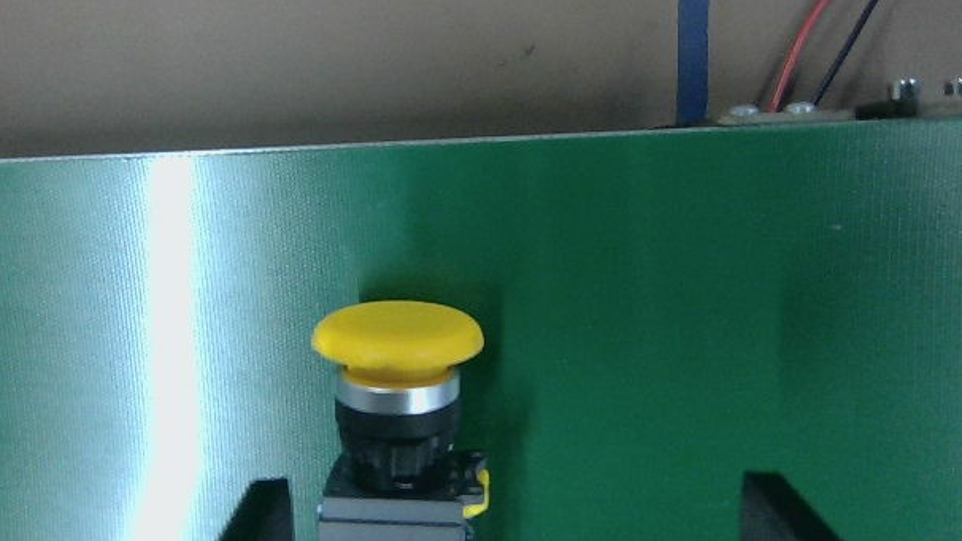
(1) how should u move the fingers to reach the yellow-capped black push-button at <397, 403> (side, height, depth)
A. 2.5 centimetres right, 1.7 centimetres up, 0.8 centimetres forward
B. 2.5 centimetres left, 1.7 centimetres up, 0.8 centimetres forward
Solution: B
